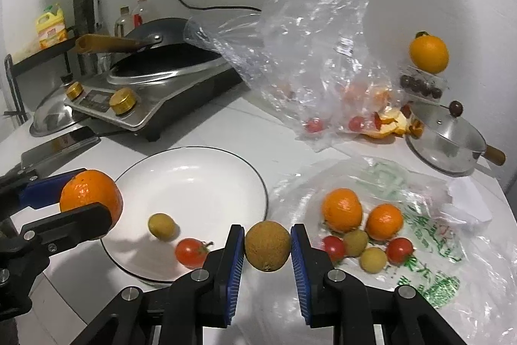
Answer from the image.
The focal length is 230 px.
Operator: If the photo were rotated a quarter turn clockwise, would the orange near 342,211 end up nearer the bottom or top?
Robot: Bottom
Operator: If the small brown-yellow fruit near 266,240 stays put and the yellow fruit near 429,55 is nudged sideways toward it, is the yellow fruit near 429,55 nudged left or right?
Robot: Left
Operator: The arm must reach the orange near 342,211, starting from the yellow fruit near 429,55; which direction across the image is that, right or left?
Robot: Left
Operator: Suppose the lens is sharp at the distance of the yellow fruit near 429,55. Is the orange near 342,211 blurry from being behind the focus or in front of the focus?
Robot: In front of the focus
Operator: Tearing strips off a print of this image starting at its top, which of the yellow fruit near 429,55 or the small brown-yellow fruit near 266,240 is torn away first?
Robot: The yellow fruit
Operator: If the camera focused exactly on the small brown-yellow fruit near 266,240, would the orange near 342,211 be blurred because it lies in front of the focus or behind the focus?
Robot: Behind the focus
